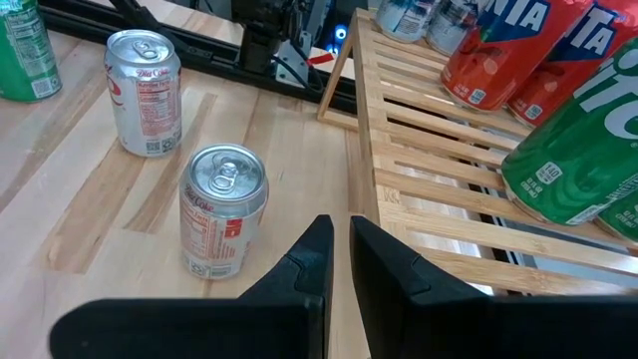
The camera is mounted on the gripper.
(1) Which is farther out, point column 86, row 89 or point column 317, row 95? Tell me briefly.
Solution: Looks like point column 317, row 95.
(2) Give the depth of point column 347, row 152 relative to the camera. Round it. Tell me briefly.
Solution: Roughly 47 cm.
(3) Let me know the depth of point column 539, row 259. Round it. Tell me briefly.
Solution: Around 21 cm.
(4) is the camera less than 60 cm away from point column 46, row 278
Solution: yes
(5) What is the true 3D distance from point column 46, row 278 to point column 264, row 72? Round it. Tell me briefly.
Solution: Somewhere around 37 cm.
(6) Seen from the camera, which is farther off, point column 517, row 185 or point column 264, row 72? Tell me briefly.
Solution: Looks like point column 264, row 72.
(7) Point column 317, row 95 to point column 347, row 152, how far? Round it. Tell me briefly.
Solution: 11 cm
